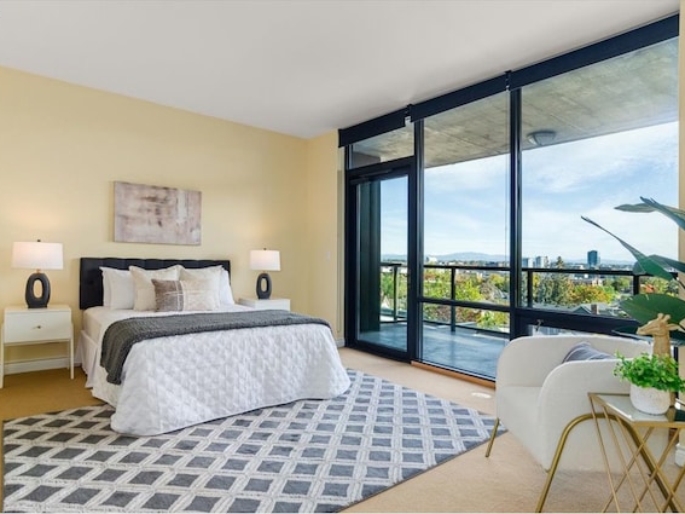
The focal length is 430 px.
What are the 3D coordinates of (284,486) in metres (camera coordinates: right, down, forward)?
(-0.28, 1.10, 2.04)

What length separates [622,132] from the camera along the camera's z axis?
3.23m

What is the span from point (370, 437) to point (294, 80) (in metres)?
3.15

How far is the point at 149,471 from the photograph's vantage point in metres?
2.14

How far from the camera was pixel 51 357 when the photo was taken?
13.2 ft

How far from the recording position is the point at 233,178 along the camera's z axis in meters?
5.27

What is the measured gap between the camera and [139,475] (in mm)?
2086

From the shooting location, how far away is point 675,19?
2922 mm

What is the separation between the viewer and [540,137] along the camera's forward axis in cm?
370

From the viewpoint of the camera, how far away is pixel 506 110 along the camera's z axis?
3926 mm

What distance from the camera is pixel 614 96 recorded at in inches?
130

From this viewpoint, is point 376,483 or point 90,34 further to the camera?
point 90,34

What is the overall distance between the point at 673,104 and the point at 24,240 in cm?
535

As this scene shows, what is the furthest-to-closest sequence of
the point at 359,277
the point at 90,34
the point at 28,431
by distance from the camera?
the point at 359,277 → the point at 90,34 → the point at 28,431

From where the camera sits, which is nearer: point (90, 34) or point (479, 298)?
point (90, 34)

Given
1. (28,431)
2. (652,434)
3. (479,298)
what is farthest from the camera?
(479,298)

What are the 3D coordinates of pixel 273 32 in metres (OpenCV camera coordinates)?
(-0.51, -1.66, 3.15)

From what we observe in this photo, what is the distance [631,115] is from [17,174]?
5.15 m

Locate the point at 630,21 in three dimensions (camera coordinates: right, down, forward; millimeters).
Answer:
(1993, -1635, 3026)

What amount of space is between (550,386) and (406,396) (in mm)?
1765

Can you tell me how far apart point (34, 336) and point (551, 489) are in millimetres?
3927

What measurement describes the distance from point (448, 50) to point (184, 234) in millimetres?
3275
